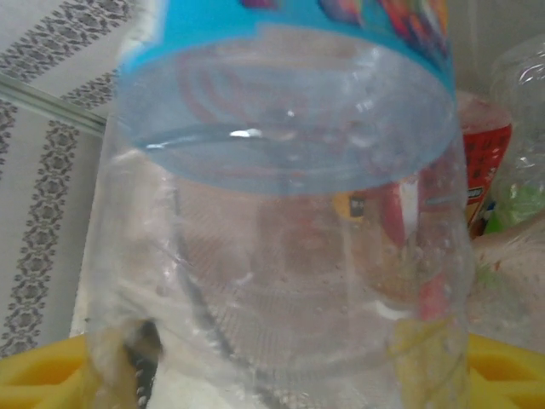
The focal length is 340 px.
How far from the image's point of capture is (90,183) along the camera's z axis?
2.805ft

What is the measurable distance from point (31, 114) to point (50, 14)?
13.08 inches

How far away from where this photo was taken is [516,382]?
0.201ft

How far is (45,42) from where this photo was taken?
57.3 centimetres

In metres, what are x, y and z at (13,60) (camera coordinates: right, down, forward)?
(-0.496, -0.281, 0.634)

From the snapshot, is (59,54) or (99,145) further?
(99,145)

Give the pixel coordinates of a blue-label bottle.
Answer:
(281, 213)

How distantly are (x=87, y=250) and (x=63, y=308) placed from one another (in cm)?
16.2

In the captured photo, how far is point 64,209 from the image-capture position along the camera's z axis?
80.0 cm

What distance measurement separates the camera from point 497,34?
207 mm

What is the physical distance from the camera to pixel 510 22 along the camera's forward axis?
196mm

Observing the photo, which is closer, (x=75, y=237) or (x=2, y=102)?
(x=2, y=102)

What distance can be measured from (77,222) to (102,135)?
23.5 centimetres

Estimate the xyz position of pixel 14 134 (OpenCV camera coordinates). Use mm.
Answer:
(-562, -161, 722)

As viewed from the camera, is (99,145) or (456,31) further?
(99,145)

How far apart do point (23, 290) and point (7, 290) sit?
0.097 ft

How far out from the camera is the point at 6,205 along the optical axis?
0.706m

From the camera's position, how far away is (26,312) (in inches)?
28.63
